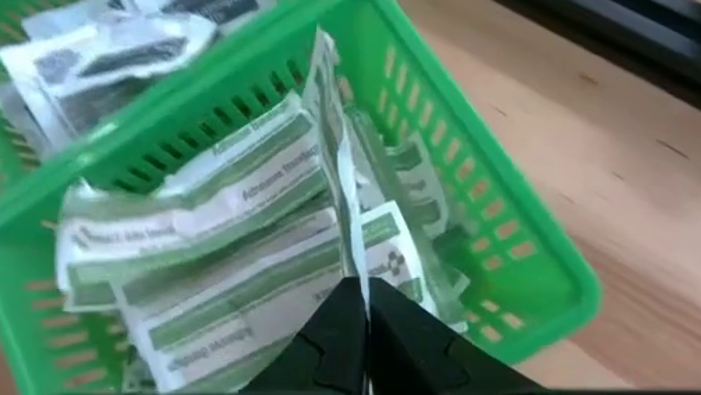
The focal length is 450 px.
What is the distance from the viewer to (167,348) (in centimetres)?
13.1

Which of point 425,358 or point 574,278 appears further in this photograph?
point 574,278

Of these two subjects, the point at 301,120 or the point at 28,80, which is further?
the point at 28,80

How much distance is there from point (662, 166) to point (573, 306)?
0.090 meters

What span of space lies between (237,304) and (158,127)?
0.059 metres

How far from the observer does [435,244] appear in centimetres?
15.2

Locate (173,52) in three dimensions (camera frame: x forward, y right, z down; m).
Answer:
(0.151, -0.060, -0.049)

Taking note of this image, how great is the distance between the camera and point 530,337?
11.0cm

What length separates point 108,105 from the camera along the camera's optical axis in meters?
0.156

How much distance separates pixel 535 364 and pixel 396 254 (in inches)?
3.05

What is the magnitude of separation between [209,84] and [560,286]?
0.112m

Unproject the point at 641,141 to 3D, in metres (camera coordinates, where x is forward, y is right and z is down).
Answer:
(0.170, 0.106, -0.020)

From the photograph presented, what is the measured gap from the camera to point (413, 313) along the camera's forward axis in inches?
3.30

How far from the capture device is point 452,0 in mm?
191

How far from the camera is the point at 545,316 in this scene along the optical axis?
0.113 m

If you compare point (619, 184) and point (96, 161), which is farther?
point (619, 184)

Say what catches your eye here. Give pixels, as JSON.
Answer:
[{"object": "pale green-and-white strip packet", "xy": [335, 131]}]

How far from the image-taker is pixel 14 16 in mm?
193
